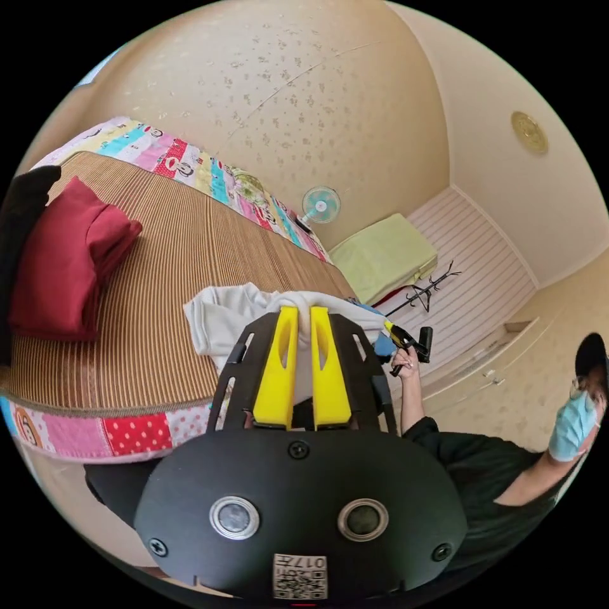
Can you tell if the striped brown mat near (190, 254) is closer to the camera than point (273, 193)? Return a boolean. True
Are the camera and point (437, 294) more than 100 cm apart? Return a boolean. True
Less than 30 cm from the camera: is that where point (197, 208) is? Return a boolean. False
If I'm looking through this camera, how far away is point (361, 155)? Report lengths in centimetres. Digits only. 125.8
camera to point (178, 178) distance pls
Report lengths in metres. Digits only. 0.504
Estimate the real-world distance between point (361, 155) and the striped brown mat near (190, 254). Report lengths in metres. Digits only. 1.772
